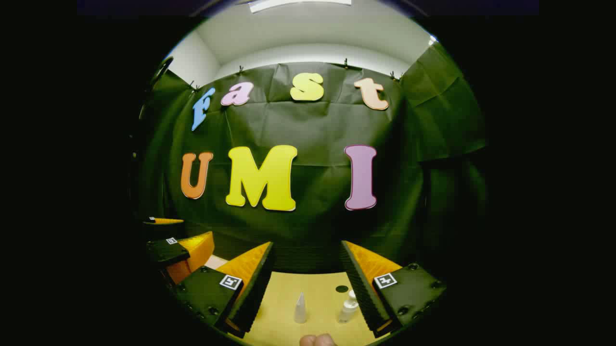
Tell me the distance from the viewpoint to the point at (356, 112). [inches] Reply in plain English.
The camera sees the point at (356, 112) at a depth of 27.9 in.

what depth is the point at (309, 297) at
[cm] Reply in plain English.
Seen from the camera, the point at (309, 297) lies at a depth of 50.5 cm.

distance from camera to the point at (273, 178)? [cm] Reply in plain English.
The camera is separated from the point at (273, 178) by 71.2 cm.

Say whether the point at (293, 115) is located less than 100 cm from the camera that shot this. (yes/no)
yes

